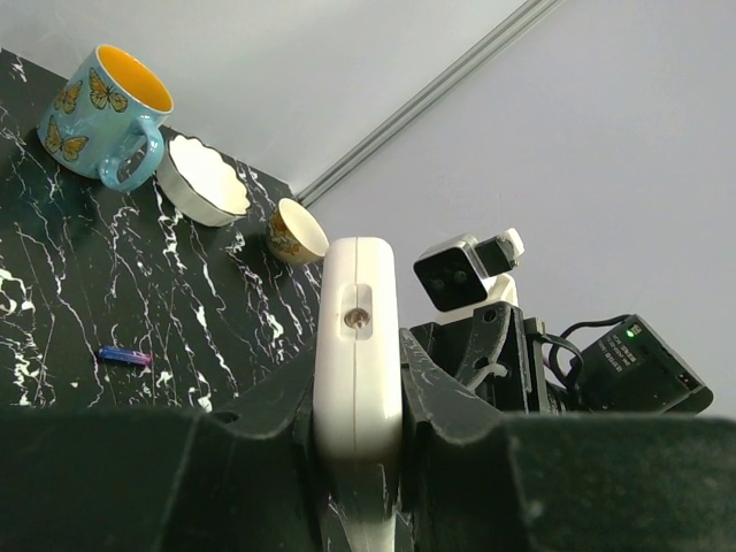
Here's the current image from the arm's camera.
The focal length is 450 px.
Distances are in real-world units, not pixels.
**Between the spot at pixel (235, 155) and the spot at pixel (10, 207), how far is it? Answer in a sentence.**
As the crow flies, the spot at pixel (10, 207) to the spot at pixel (235, 155) is 18.1 inches.

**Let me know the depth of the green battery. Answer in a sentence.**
I can't tell, because I don't see any green battery.

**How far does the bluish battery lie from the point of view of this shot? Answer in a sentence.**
The range from the camera to the bluish battery is 15.1 inches.

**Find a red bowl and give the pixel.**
I don't see a red bowl.

